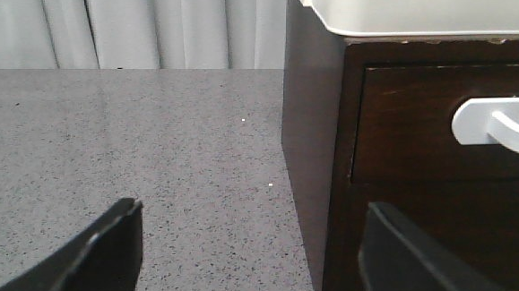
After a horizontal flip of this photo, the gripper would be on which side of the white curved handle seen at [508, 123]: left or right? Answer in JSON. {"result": "right"}
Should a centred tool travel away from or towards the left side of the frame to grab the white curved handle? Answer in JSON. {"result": "away from"}
